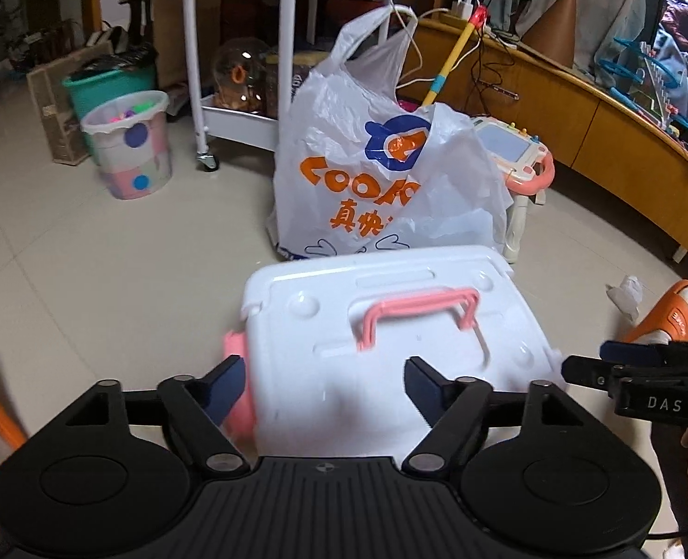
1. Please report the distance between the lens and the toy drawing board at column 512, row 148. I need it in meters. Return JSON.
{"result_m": 0.612}
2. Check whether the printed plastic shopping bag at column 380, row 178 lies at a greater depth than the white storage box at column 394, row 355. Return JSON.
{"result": true}
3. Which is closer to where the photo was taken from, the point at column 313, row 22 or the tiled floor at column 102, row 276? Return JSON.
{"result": "tiled floor at column 102, row 276"}
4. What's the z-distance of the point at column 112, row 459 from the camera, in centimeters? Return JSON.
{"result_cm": 5.1}
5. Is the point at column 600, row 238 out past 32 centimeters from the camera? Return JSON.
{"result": true}
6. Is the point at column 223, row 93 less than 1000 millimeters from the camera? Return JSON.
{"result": true}
